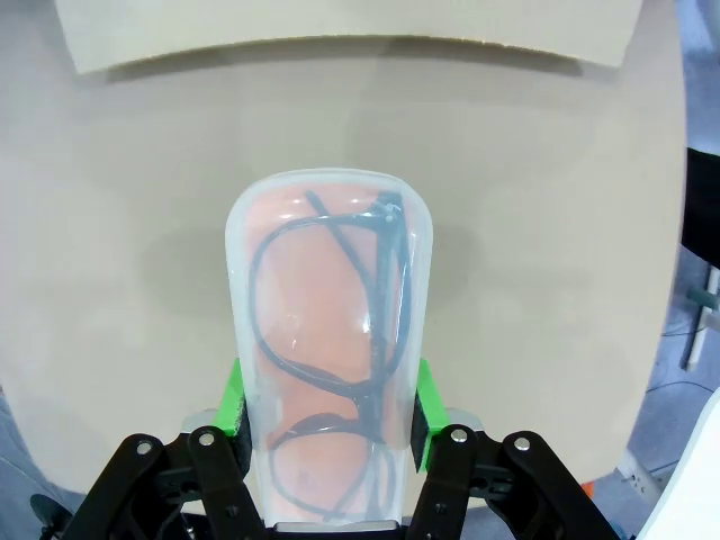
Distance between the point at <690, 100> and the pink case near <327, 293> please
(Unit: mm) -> 1694 millimetres
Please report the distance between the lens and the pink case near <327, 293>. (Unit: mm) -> 121 millimetres
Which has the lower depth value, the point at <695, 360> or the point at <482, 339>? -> the point at <482, 339>
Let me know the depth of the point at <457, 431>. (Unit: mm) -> 103 millimetres
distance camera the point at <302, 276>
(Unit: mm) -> 120 millimetres
